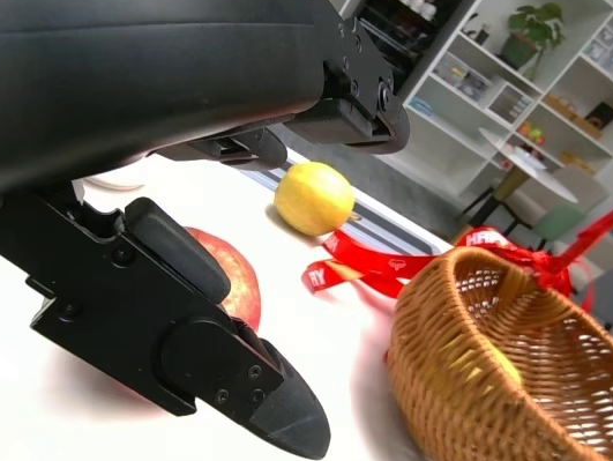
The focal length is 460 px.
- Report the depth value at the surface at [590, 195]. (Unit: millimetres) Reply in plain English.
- The surface at [590, 195] lies at roughly 3058 mm from the camera.
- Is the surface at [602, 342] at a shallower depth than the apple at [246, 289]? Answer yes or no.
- No
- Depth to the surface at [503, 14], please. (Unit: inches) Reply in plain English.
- The distance between the lens and the surface at [503, 14] is 129.4 in.
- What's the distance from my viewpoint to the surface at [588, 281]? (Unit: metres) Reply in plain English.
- The surface at [588, 281] sits 2.393 m from the camera.
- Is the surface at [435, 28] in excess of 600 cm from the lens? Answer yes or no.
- No
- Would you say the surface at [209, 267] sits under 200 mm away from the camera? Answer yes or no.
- Yes
